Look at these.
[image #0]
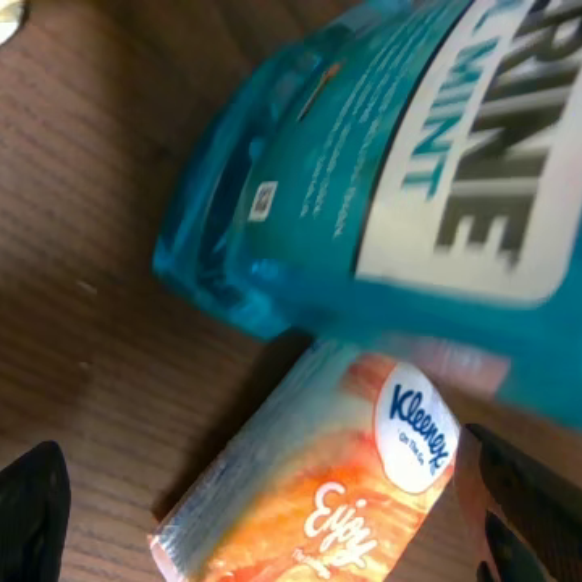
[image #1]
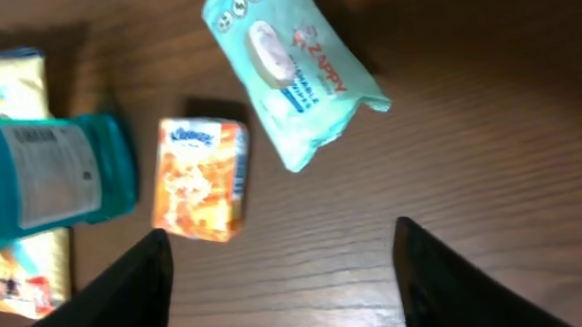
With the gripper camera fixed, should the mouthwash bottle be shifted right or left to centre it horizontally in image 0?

left

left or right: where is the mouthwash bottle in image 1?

left

